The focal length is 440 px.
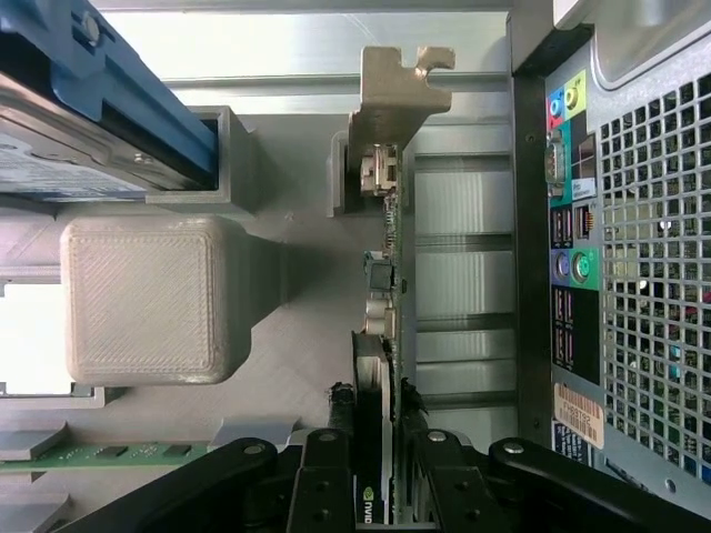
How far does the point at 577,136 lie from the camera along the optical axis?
17.6cm

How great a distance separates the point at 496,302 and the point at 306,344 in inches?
3.81

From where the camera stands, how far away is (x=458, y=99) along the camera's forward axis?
216 millimetres

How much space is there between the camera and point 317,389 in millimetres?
214

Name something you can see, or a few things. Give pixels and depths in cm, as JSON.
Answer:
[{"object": "gpu", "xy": [378, 333], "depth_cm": 15.9}]

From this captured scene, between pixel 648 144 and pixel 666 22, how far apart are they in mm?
41

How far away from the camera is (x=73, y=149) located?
11.1cm

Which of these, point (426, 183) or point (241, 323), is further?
point (426, 183)

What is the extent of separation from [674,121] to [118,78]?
14.9 cm

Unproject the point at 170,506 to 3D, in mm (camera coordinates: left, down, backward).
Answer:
(33, 43, -79)

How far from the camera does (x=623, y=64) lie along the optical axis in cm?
14.9

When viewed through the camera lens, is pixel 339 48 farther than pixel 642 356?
Yes

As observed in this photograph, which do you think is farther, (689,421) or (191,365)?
(689,421)

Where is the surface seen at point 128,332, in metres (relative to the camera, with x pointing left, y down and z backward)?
(0.036, 0.010, -0.070)

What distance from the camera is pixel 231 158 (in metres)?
0.172

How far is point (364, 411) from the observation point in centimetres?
13.7

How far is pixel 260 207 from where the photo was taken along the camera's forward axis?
21.0 cm

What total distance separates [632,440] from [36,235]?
26.3 centimetres
